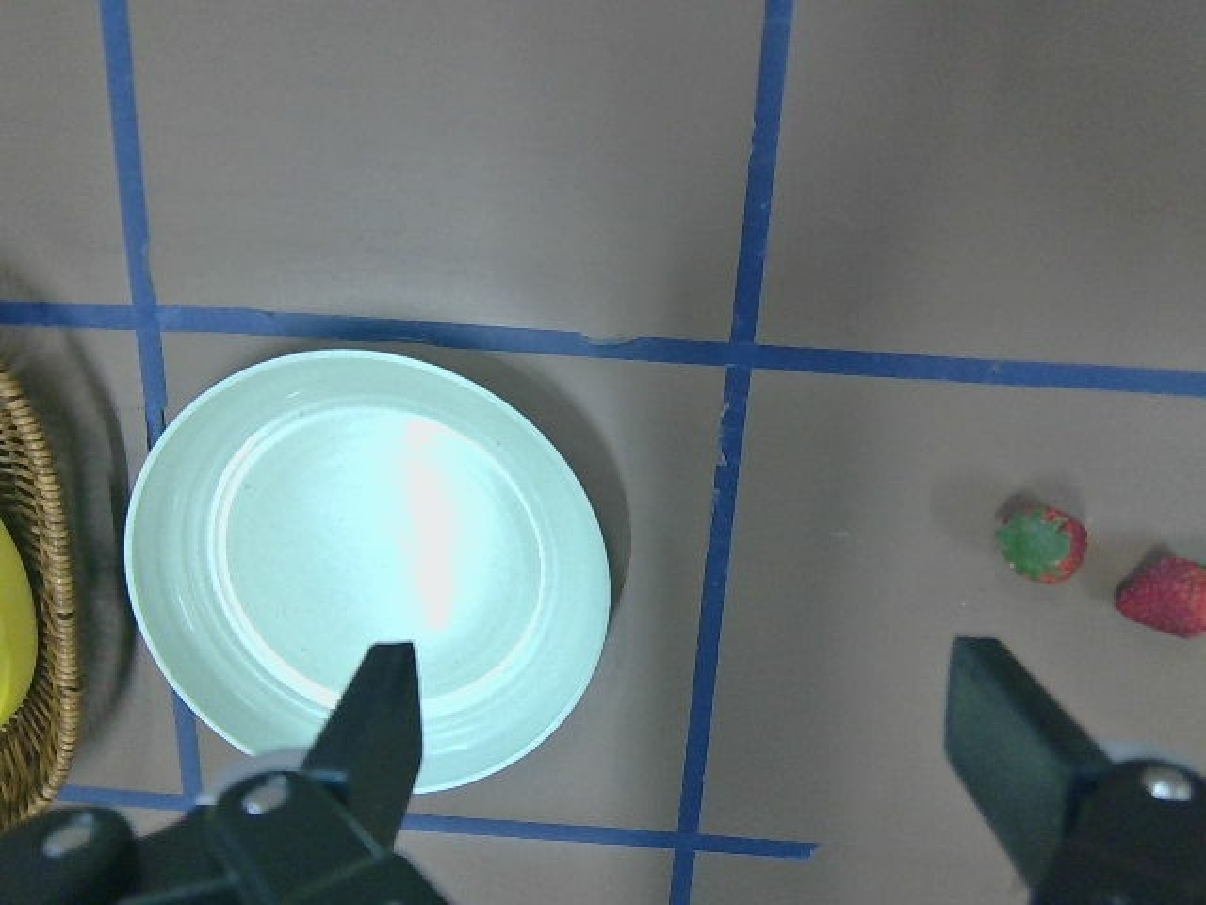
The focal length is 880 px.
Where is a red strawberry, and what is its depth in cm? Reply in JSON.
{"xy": [1161, 598], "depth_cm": 35.1}
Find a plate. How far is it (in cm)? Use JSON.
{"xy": [342, 500], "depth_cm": 36.6}
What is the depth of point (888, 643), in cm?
38.4
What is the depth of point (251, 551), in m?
0.373
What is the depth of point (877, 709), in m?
0.394
